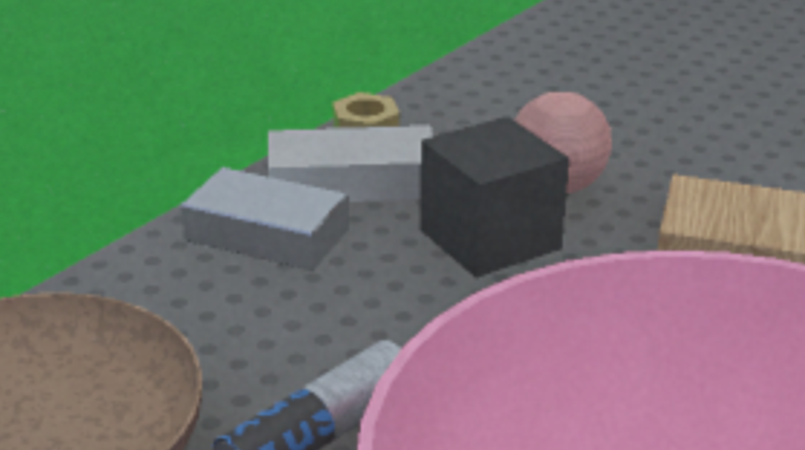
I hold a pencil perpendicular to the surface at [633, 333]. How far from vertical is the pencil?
70 deg

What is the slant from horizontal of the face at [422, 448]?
69 deg

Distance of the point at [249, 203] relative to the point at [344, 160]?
47 millimeters

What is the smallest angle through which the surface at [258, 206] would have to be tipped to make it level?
2 deg

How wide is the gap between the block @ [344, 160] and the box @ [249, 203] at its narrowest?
6 millimeters

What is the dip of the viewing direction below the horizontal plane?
31 deg

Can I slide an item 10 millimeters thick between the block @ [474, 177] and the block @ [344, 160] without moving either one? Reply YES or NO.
YES

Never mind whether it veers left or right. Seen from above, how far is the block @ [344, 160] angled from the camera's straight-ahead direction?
85 deg

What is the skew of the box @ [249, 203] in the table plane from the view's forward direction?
68 deg

